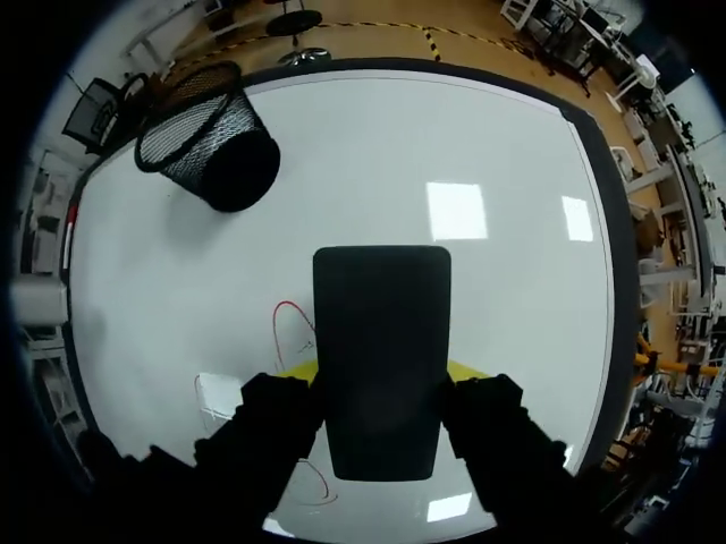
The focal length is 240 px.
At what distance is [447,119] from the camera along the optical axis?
18.8 cm

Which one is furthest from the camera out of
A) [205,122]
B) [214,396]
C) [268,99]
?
[268,99]

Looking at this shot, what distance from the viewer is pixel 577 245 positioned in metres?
0.19

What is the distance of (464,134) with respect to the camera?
0.19 m

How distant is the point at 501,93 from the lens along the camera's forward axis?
7.84 inches

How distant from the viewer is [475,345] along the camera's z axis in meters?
0.17

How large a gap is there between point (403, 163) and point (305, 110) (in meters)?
0.11

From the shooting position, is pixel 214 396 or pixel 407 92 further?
pixel 407 92

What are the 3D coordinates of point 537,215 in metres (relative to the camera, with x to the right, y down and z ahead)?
(0.151, -0.053, 0.185)

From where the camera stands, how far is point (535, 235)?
18.3cm

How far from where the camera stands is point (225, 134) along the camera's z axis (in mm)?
103

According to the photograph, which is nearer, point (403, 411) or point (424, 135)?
point (403, 411)

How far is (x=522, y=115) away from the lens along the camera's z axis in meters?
0.20

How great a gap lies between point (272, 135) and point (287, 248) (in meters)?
0.11

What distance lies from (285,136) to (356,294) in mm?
177

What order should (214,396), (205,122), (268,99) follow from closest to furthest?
(205,122), (214,396), (268,99)

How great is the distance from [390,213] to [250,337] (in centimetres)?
14.7

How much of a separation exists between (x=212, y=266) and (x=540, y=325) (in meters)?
0.29

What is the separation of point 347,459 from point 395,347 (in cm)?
6.5

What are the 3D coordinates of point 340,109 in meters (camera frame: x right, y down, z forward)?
(-0.034, -0.152, 0.184)

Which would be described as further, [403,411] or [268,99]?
[268,99]

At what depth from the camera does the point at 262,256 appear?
0.17 m

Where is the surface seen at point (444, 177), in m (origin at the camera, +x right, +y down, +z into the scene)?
(0.056, -0.079, 0.182)
